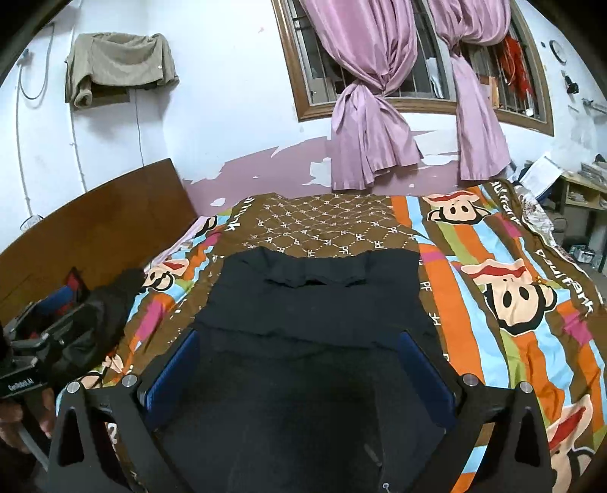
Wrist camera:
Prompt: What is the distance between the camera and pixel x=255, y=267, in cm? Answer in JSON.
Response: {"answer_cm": 60.3}

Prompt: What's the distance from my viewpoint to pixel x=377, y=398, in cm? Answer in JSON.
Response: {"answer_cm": 28.6}

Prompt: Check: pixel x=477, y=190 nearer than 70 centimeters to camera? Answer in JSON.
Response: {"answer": false}

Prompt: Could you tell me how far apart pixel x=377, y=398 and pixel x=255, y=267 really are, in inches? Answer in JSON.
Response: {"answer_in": 17.0}

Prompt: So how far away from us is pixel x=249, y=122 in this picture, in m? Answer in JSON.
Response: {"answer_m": 1.123}

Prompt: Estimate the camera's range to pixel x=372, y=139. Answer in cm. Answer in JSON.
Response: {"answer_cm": 97.9}

